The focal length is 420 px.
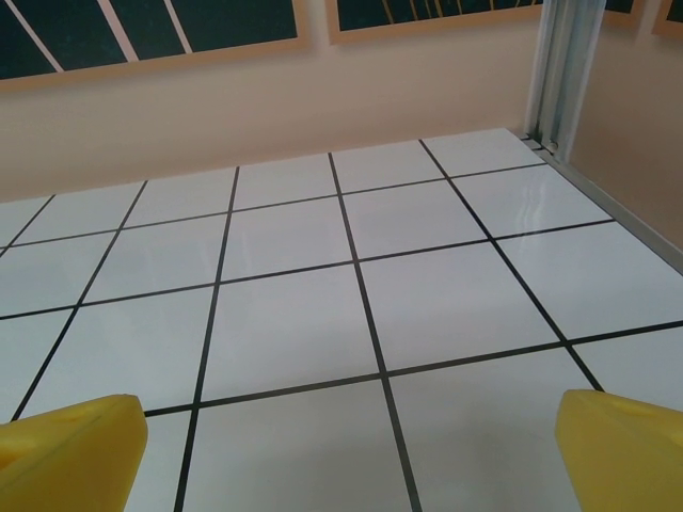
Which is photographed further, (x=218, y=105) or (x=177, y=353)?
(x=218, y=105)

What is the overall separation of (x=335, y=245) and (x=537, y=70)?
1.059ft

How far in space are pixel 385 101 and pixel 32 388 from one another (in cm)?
39.8

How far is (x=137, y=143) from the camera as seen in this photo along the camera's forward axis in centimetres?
45.1

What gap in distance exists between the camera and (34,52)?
0.395 meters

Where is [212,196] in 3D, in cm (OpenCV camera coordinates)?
(-12.3, -6.1, 40.3)

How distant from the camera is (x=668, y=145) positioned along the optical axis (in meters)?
0.341

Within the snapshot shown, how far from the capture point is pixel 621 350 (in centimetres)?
21.8

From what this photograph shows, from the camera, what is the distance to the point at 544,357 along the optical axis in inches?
8.64

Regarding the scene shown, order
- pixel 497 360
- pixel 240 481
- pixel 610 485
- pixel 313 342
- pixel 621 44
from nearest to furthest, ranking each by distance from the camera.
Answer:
pixel 610 485 → pixel 240 481 → pixel 497 360 → pixel 313 342 → pixel 621 44

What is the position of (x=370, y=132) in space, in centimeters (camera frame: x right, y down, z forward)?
(3.3, -14.3, 47.0)

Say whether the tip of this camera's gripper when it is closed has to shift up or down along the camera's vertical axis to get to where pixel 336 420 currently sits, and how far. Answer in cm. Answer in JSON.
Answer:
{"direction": "down", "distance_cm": 4.3}

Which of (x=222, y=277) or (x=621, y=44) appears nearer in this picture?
(x=222, y=277)

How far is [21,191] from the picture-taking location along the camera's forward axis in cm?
46.3

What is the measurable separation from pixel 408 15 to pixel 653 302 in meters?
0.338

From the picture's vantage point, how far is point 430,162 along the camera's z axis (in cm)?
41.2

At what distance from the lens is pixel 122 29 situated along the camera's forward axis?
39.2cm

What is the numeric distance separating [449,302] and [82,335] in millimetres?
235

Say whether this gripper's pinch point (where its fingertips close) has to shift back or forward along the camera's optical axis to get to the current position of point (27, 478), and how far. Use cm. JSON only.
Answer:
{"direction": "back", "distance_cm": 3.1}

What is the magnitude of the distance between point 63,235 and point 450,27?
16.63 inches

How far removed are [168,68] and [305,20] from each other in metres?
0.144

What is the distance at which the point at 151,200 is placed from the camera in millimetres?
412

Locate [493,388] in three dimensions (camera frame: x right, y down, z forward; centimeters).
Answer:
(7.6, 6.4, 20.8)

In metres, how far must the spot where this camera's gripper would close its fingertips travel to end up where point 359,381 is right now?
0.131

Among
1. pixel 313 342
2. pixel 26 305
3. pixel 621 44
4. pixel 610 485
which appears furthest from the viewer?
pixel 621 44

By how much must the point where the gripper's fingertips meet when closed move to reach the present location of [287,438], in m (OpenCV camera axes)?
(-0.027, 0.050, 0.106)
